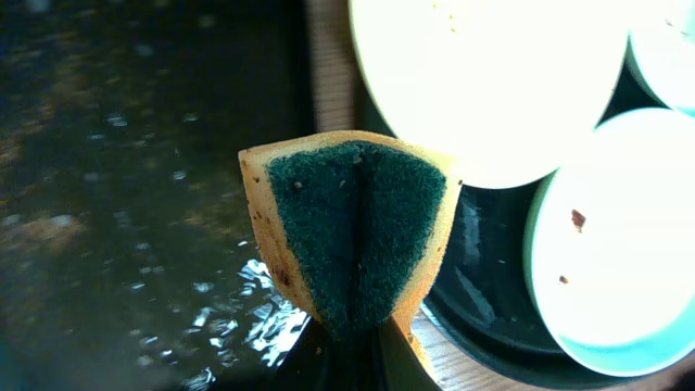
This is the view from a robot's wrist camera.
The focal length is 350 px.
Relative to the camera, the sponge located at <355, 235> sits at a depth of 8.0 centimeters.
Of the spot at <546, 58> and the spot at <235, 16>, the one farther from the camera is the spot at <546, 58>.
Relative to the camera, the spot at <484, 164> sits at a depth of 20.9 centimeters.
